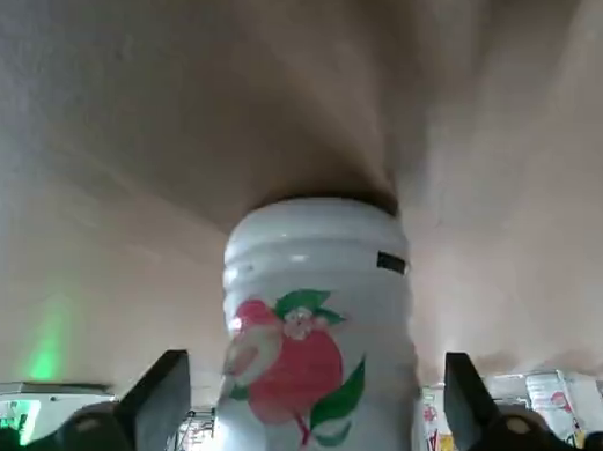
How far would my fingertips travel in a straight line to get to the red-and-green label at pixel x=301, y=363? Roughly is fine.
roughly 4 cm
